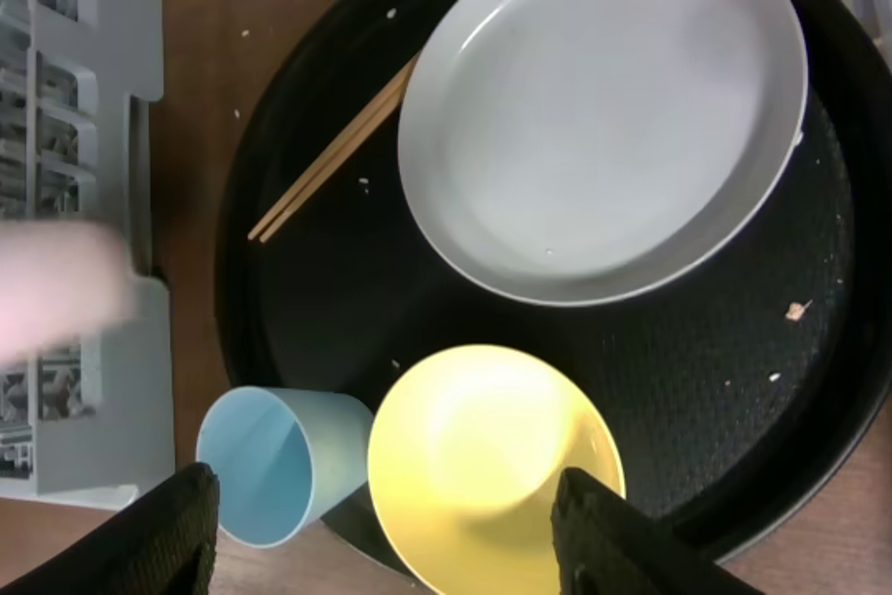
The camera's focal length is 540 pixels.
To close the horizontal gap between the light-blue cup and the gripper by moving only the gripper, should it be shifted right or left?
Left

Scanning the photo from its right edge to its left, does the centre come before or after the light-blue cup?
Before

